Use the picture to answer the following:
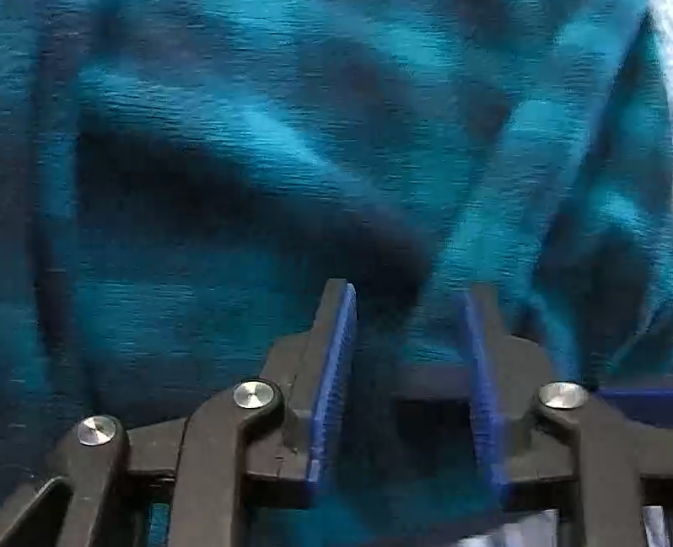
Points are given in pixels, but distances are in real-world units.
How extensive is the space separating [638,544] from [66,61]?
0.455ft

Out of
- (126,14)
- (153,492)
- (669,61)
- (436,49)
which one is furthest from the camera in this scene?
(669,61)

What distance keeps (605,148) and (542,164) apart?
59mm

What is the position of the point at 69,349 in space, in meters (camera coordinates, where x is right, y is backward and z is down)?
(-0.057, -0.101, 0.018)

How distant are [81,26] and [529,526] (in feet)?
0.698

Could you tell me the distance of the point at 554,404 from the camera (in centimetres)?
7.8

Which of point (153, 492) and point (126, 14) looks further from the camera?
point (126, 14)

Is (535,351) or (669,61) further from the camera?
(669,61)

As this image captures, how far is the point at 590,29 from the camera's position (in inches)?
7.58

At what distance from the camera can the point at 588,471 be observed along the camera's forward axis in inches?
2.51

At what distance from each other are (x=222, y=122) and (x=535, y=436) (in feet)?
0.336

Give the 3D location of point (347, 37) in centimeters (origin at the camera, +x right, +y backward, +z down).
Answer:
(0.2, -15.7, -7.6)

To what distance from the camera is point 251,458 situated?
0.076 m

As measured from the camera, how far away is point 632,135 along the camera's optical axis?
19.9cm

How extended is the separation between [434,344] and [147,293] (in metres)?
0.077

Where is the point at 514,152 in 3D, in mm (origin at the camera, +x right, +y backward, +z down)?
(59, -163, -39)

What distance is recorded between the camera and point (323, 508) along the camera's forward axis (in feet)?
0.414

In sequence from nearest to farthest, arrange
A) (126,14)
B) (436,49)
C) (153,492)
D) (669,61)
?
1. (153,492)
2. (126,14)
3. (436,49)
4. (669,61)

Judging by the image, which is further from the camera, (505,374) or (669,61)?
(669,61)

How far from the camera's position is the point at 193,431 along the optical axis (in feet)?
0.254

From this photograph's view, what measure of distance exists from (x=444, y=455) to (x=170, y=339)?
8.4 cm

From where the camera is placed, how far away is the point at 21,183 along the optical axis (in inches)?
3.71

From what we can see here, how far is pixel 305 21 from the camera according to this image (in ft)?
0.496
